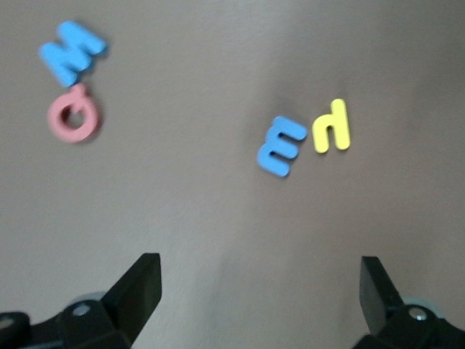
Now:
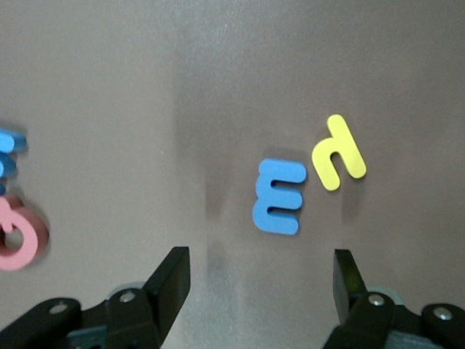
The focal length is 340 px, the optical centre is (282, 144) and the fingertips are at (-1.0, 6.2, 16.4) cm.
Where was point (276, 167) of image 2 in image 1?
[286, 124]
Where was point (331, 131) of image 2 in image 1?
[332, 110]
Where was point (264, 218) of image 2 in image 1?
[265, 158]
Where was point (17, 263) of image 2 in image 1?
[71, 138]
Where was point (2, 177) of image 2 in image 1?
[83, 70]
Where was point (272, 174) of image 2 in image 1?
[281, 128]
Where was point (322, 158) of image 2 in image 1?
[320, 128]
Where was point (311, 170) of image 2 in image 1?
[310, 134]
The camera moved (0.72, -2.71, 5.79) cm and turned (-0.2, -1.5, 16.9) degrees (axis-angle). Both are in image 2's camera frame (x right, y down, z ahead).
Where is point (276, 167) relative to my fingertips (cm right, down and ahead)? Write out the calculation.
In image 1: (286, 124)
Lens distortion: small
With the camera's turn undone = (286, 124) rotated by (0.2, 1.5, -16.9) degrees = (289, 121)
Disparity in y = 121 - 167 = -46 px
Pixels from centre = 121 - 144 = -23 px
Depth = (focal length × move down - pixels from centre × move ahead) / disparity = (340 × (-2.71) - (-23) × 5.79) / (-46) = (-921.4 - (-133.17)) / (-46) = -788.23 / (-46) = 17.1 cm
Right of the camera = (x - centre x) × depth / focal length = (276 - 282) × 17.1 / 340 = -0.3 cm
Down from the camera = (y - centre y) × depth / focal length = (167 - 144) × 17.1 / 340 = 1.2 cm
From the fingertips = (right, down, depth) - fingertips = (-0.3, 1.2, 17.1) - (-1.0, 6.2, 16.4) = (0.7, -5.0, 0.7) cm
If I closed now, would that point be between the fingertips? no
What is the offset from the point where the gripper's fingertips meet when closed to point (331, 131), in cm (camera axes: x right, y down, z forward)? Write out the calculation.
In image 1: (332, 110)
Lens distortion: small
With the camera's turn undone = (332, 110) rotated by (0.2, 1.5, -16.9) degrees = (329, 94)
Disparity in y = 94 - 131 = -37 px
Pixels from centre = 94 - 144 = -50 px
Depth = (focal length × move down - pixels from centre × move ahead) / disparity = (340 × (-2.71) - (-50) × 5.79) / (-37) = (-921.4 - (-289.5)) / (-37) = -631.9 / (-37) = 17.1 cm
Right of the camera = (x - centre x) × depth / focal length = (331 - 282) × 17.1 / 340 = 2.5 cm
Down from the camera = (y - centre y) × depth / focal length = (131 - 144) × 17.1 / 340 = -0.7 cm
From the fingertips = (right, down, depth) - fingertips = (2.5, -0.7, 17.1) - (-1.0, 6.2, 16.4) = (3.5, -6.9, 0.7) cm
If I closed now, would that point be between the fingertips? no
